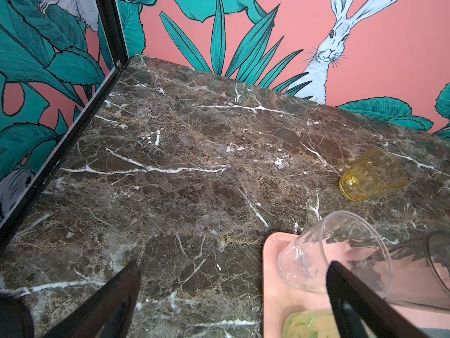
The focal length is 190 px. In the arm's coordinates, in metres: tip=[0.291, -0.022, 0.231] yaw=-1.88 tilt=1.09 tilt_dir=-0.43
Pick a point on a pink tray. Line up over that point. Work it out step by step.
Pink tray: at (286, 300)
Spot straight below the gripper: (195, 294)
Gap right in the picture ≈ 0.138 m
Gap up in the picture ≈ -0.007 m
Picture right, in the arm's axes = (cos(yaw), sin(yaw)) = (cos(-1.88), sin(-1.88)) = (-0.304, -0.953)
Picture up, in the arm's axes = (-sin(yaw), cos(yaw)) = (0.953, -0.304)
Move = gap right * picture right + gap up * picture up = 0.138 * (-0.304, -0.953) + (-0.007) * (0.953, -0.304) = (-0.049, -0.129) m
Target = tip + move = (0.291, -0.022) + (-0.049, -0.129) = (0.242, -0.151) m
Length of the move = sqrt((-0.049)^2 + (-0.129)^2) = 0.138 m
Already lined up (within 0.02 m)? 0.138 >= 0.02, so no
